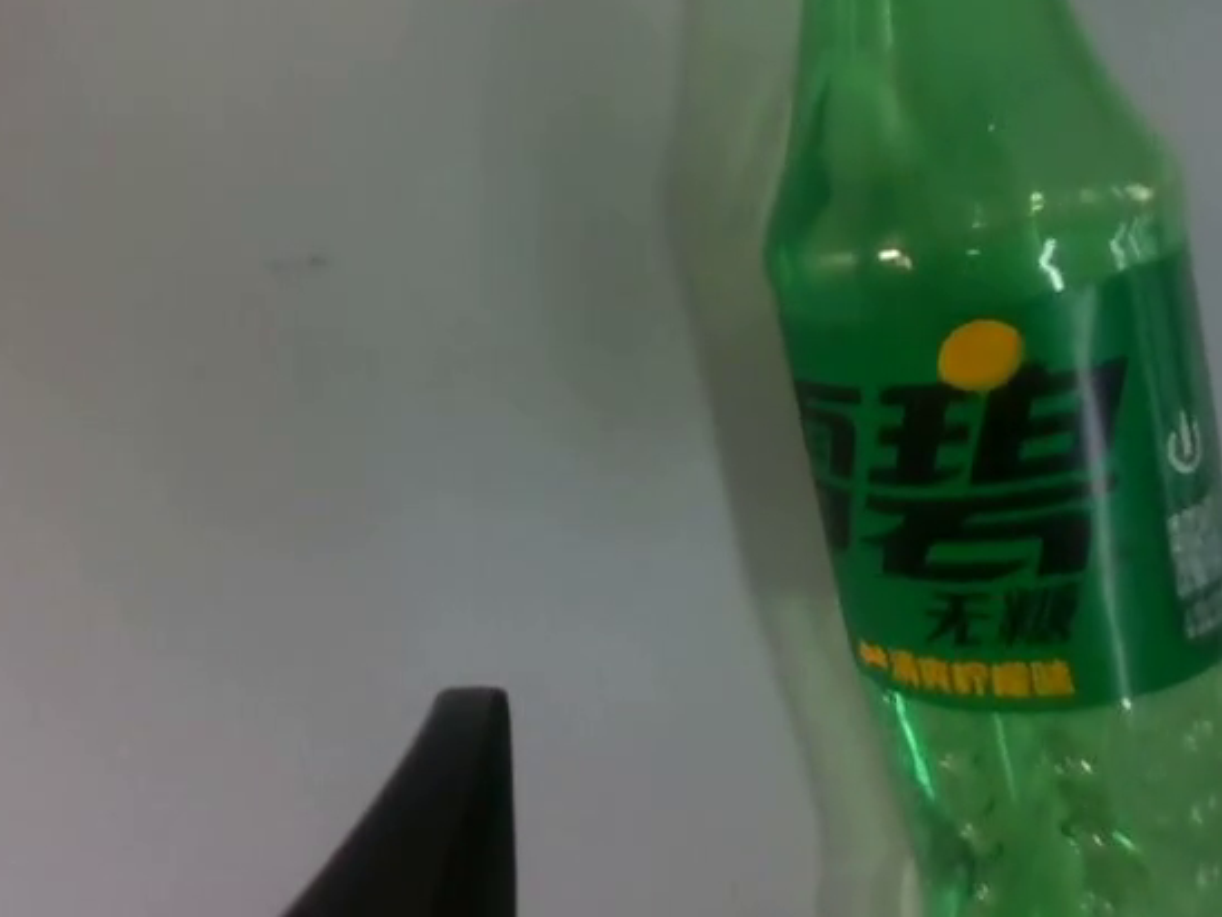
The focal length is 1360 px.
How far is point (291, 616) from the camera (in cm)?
22.2
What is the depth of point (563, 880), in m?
0.242
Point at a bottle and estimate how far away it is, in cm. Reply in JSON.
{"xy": [977, 237], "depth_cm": 18.9}
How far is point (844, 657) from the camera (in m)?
0.251
